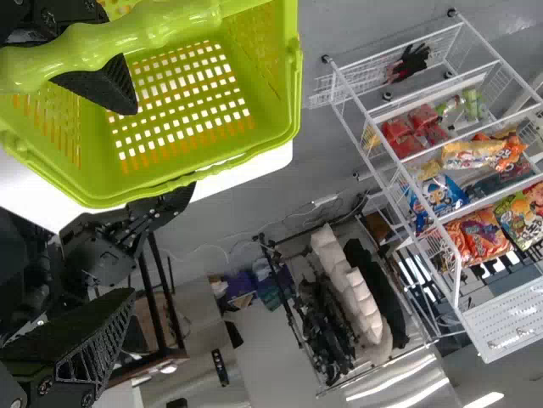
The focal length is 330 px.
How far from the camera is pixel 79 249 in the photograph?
0.361 m

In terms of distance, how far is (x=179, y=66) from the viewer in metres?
0.427

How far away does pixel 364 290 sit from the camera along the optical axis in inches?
117.73

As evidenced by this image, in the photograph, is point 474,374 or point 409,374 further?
point 474,374

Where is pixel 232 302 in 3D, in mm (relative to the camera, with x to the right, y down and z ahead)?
(-485, 1268, 4171)

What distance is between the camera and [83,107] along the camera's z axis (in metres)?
0.388

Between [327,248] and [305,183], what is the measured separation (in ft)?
2.631

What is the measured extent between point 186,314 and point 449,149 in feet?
10.371

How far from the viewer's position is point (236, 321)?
481.3 cm

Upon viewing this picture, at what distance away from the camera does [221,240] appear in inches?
123.86

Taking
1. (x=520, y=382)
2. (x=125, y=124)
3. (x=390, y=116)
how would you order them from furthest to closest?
1. (x=520, y=382)
2. (x=390, y=116)
3. (x=125, y=124)

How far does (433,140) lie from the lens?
1.540 m

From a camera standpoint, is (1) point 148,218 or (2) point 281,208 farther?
(2) point 281,208

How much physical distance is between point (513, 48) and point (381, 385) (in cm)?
306.8

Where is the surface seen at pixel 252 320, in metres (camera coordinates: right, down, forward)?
(-0.265, 1.727, 4.791)

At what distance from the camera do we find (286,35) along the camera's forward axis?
278 mm

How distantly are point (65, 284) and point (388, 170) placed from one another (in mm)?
2879

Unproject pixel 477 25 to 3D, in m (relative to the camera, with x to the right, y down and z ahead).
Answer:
(1.165, -0.991, 1.861)

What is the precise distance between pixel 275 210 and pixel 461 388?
4822mm

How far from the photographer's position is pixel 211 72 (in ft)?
1.399

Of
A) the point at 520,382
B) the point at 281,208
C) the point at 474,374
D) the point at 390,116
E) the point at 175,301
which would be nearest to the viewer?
the point at 390,116

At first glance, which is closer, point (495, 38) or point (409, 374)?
point (495, 38)

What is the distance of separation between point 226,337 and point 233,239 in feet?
3.797
